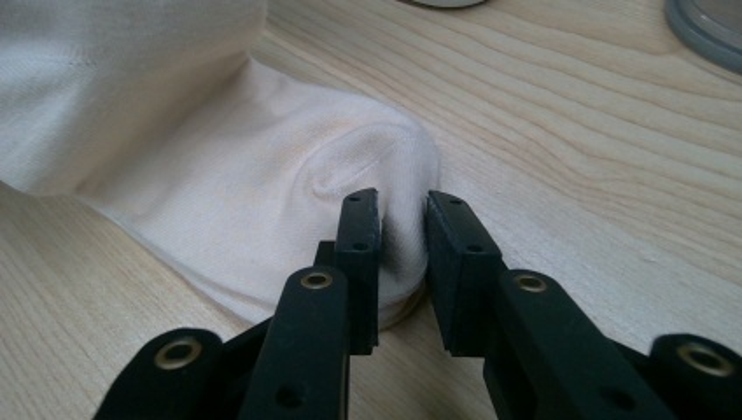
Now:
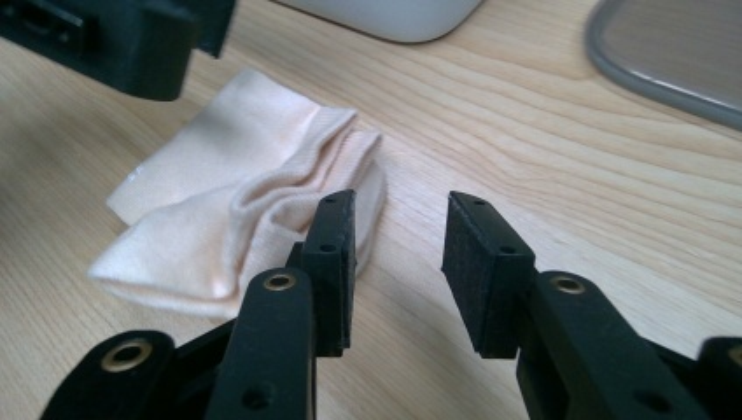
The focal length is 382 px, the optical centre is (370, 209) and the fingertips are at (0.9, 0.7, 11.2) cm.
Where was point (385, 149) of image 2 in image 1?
[424, 138]
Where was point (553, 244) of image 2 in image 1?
[640, 263]
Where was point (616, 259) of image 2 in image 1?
[724, 286]
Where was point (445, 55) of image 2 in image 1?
[491, 23]
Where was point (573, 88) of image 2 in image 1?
[653, 65]
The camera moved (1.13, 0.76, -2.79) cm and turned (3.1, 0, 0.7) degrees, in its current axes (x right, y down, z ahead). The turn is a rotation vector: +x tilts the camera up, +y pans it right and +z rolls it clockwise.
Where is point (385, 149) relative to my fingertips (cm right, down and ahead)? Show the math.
Same point in image 1: (424, 138)
Lens distortion: small
With the camera's turn undone = (424, 138) rotated by (-3.1, 0, -0.7) degrees = (423, 159)
Disparity in x = 423 - 385 = 38 px
Pixels from centre = 423 - 370 = 53 px
Depth = (focal length * move right - pixels from centre * move ahead) / disparity = (382 * 1.13 - 53 * (-2.79)) / 38 = (431.66 - (-147.87)) / 38 = 579.53 / 38 = 15.3 cm
Right of the camera = (x - centre x) * depth / focal length = (385 - 370) * 15.3 / 382 = 0.6 cm
Down from the camera = (y - centre y) * depth / focal length = (149 - 209) * 15.3 / 382 = -2.4 cm
Offset = (right, down, depth) - fingertips = (0.6, -2.4, 15.3) - (0.9, 0.7, 11.2) = (-0.3, -3.1, 4.1) cm
Would closing now pinch that exact spot? no
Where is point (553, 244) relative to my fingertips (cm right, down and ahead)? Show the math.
Same point in image 1: (640, 263)
Lens distortion: small
With the camera's turn undone = (640, 263) rotated by (-3.1, 0, -0.7) degrees = (643, 281)
Disparity in x = 643 - 553 = 90 px
Pixels from centre = 643 - 370 = 273 px
Depth = (focal length * move right - pixels from centre * move ahead) / disparity = (382 * 1.13 - 273 * (-2.79)) / 90 = (431.66 - (-761.67)) / 90 = 1193.33 / 90 = 13.3 cm
Right of the camera = (x - centre x) * depth / focal length = (553 - 370) * 13.3 / 382 = 6.4 cm
Down from the camera = (y - centre y) * depth / focal length = (244 - 209) * 13.3 / 382 = 1.2 cm
Offset = (right, down, depth) - fingertips = (6.4, 1.2, 13.3) - (0.9, 0.7, 11.2) = (5.5, 0.5, 2.1) cm
Would closing now pinch that exact spot? no
